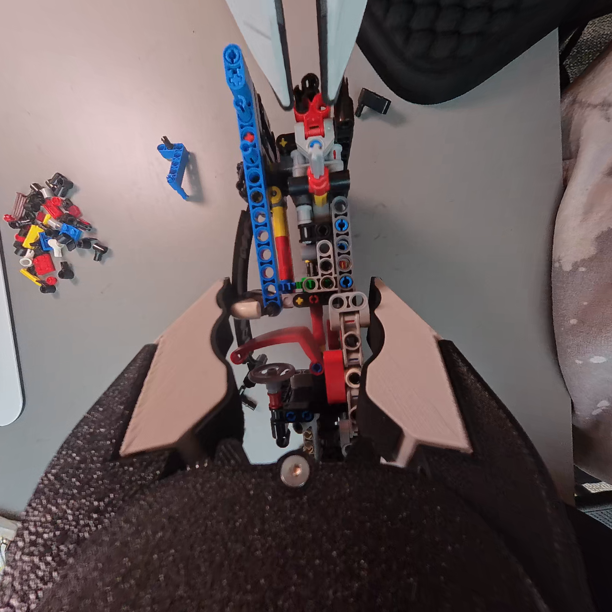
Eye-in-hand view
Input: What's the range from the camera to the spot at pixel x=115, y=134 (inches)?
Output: 8.7 in
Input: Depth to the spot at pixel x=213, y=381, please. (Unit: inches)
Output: 3.0 in
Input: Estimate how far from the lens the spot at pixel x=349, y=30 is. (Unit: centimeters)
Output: 8.1 cm
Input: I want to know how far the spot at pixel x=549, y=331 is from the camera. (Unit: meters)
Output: 0.196 m
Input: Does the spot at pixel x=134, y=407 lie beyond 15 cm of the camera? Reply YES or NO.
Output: NO
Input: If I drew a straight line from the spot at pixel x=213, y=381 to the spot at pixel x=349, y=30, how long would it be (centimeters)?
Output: 11.6 cm
